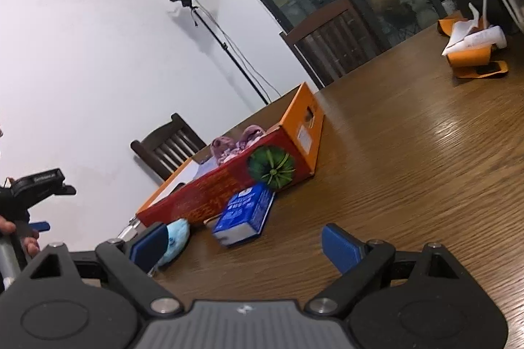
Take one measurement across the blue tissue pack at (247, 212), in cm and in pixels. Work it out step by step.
Physical size: about 8.4 cm
Opposite edges: (226, 246), (265, 184)
Size in pixels = sqrt((265 - 226)^2 + (246 - 184)^2) = 73 px
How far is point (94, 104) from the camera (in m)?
1.03
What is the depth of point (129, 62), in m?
1.31
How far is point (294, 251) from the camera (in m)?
0.21
